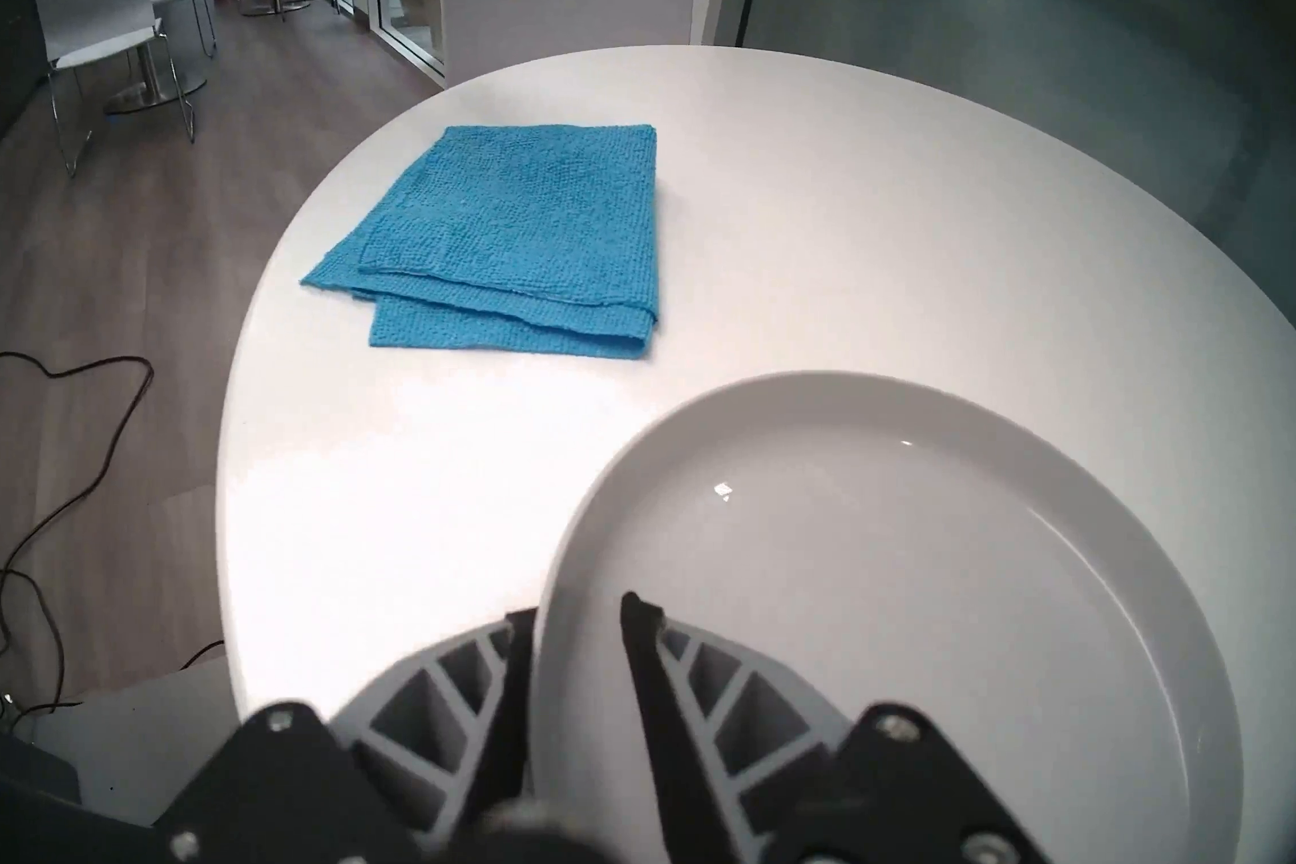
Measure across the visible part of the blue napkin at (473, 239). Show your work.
Physical size ≈ 12.6 cm
Endpoints: (344, 239), (655, 241)
Size in the image = √((655 − 344)² + (241 − 239)²) = 311 px
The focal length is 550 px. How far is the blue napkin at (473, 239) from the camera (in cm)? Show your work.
Distance = focal length × physical size / size in the image = 550 × 12.6 / 311 = 22.3 cm
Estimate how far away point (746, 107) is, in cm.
39.0
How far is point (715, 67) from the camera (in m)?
0.458
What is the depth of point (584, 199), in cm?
23.6
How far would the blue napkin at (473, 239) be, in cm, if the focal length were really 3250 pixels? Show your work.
Distance = focal length × physical size / size in the image = 3250 × 12.6 / 311 = 131.7 cm
